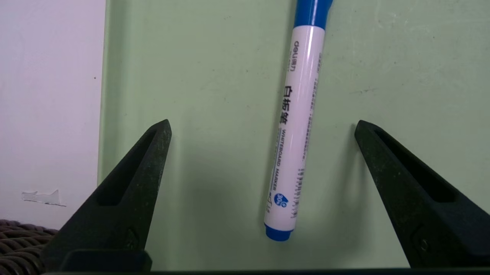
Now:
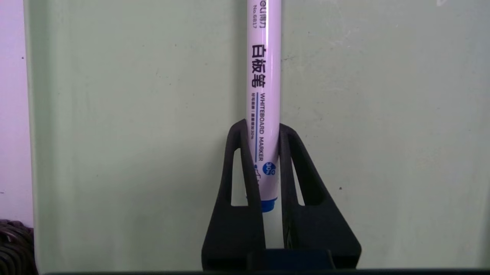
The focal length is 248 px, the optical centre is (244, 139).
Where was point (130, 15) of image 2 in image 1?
[202, 34]
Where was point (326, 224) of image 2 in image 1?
on the gripper
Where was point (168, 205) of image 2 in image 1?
[228, 236]
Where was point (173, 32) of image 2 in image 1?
[248, 52]
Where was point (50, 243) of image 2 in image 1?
hidden
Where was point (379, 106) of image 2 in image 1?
[488, 145]
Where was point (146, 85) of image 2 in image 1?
[214, 107]
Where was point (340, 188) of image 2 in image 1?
hidden
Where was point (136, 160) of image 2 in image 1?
[198, 186]
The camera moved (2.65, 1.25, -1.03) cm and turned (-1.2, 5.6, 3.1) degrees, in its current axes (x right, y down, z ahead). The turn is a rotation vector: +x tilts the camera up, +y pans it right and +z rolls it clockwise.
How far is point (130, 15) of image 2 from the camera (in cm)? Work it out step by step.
Same point in image 1: (202, 34)
Lens distortion: small
Corrected for the turn = (202, 34) rotated by (1.2, -5.6, -3.1) degrees = (170, 28)
Disparity in x = 170 - 130 = 40 px
Pixels from centre = 170 - 244 = -74 px
Depth = (focal length * move right - pixels from centre * move ahead) / disparity = (248 * 2.65 - (-74) * (-1.03)) / 40 = (657.2 - 76.22) / 40 = 580.98 / 40 = 14.5 cm
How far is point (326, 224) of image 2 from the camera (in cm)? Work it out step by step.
Same point in image 1: it moves with the camera, so can't triangulate
Depth by eye: about 9.2 cm
